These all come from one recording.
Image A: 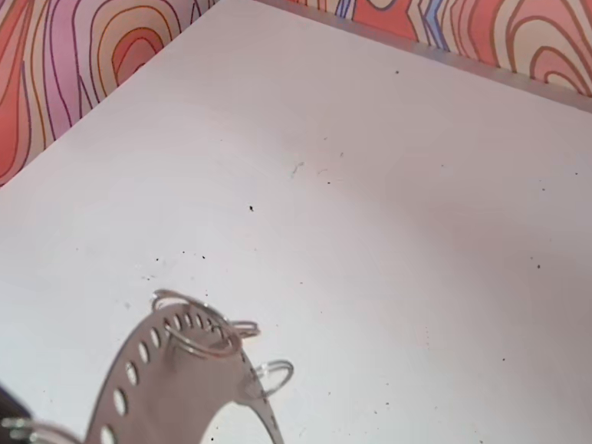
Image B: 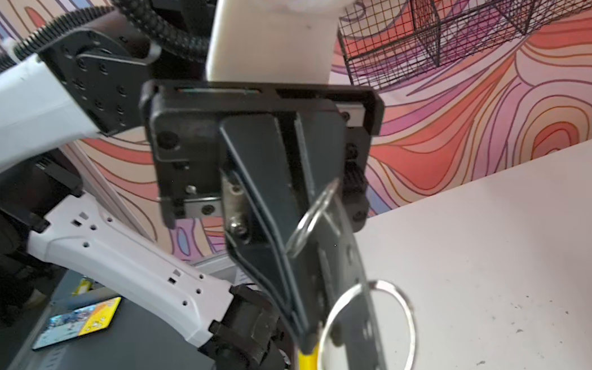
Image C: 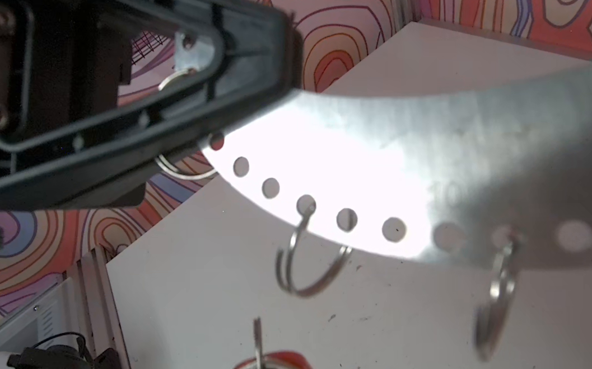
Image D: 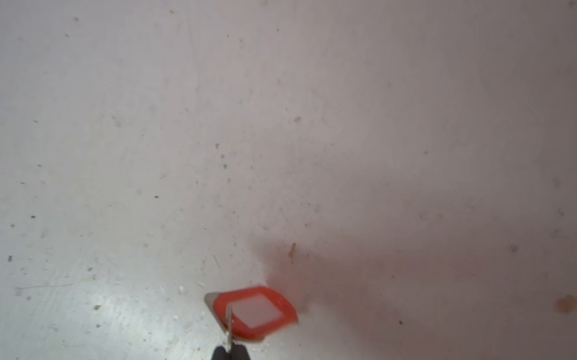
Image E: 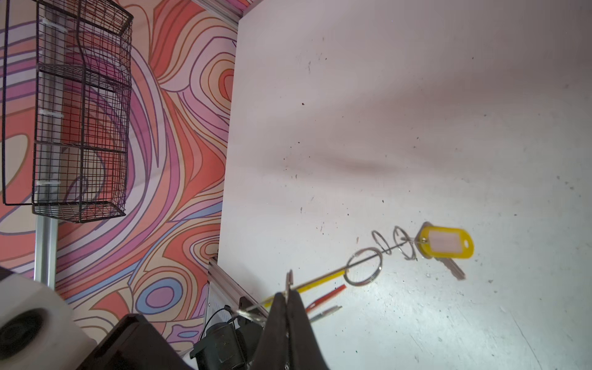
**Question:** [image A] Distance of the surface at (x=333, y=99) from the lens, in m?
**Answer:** 0.631 metres

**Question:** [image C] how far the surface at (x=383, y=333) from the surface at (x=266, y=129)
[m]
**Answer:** 0.363 metres

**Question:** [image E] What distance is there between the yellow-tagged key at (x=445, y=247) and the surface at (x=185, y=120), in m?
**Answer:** 0.644 metres

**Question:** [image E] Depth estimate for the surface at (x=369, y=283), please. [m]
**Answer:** 0.306 metres

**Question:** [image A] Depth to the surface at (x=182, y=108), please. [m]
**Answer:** 0.660 metres

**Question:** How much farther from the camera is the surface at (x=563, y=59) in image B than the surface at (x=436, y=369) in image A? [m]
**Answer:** 0.169 metres

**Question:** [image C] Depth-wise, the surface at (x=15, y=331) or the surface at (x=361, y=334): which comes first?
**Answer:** the surface at (x=361, y=334)

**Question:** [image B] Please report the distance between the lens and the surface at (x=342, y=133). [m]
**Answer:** 0.149 metres

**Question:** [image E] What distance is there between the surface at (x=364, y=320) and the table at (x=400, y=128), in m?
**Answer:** 0.267 metres

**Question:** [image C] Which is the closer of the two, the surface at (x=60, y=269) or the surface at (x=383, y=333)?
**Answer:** the surface at (x=383, y=333)

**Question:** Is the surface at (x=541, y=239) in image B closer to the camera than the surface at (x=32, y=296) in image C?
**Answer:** yes

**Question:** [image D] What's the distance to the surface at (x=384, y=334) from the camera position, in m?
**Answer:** 0.141 metres

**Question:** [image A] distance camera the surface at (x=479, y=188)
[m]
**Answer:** 0.538 metres

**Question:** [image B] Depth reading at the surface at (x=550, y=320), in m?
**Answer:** 0.419 metres

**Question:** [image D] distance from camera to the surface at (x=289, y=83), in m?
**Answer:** 0.156 metres

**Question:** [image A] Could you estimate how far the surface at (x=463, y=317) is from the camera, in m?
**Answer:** 0.464 metres

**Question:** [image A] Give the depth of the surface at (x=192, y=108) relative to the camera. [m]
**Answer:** 0.658 metres

